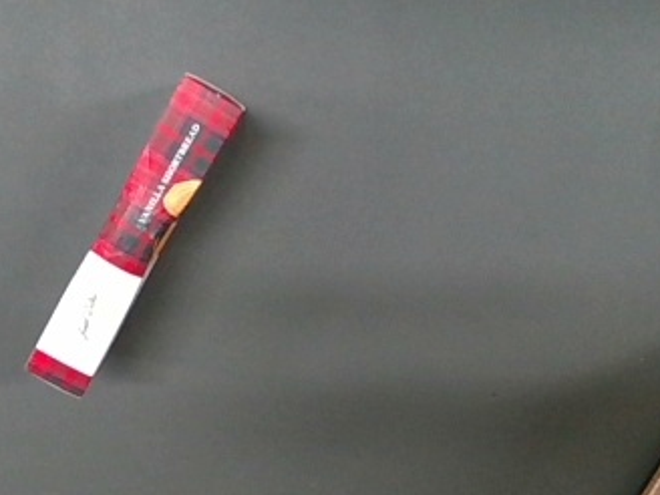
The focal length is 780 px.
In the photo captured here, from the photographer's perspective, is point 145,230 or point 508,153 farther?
point 508,153

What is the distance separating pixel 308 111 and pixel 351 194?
6.4 cm

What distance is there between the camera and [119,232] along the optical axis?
1.514 feet

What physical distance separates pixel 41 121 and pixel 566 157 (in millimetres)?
361

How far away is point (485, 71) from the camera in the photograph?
1.808 feet

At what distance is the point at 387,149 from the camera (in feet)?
1.81

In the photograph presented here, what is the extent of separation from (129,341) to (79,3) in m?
0.24

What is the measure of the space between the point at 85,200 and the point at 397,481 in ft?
1.04

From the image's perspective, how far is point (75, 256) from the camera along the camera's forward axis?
546mm

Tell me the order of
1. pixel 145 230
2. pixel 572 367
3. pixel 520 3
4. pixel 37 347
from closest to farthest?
pixel 145 230 < pixel 37 347 < pixel 520 3 < pixel 572 367

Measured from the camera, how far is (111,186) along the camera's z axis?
53.6 centimetres

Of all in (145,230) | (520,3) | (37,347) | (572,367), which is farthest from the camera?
(572,367)

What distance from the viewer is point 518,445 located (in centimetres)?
61.6

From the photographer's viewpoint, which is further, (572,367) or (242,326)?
(572,367)

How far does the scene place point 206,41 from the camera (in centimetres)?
51.7

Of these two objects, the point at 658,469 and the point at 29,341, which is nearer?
the point at 29,341

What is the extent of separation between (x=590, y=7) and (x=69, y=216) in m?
0.38

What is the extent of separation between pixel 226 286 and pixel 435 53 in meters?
0.21

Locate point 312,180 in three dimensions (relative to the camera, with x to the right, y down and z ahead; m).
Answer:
(-0.013, -0.046, 0.548)

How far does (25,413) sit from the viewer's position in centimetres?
54.9

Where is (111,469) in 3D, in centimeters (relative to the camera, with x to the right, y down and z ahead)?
(-16.6, 16.9, 56.8)

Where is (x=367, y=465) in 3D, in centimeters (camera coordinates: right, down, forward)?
(2.7, 16.8, 60.0)

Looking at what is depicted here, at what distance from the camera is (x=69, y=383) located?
0.49 m
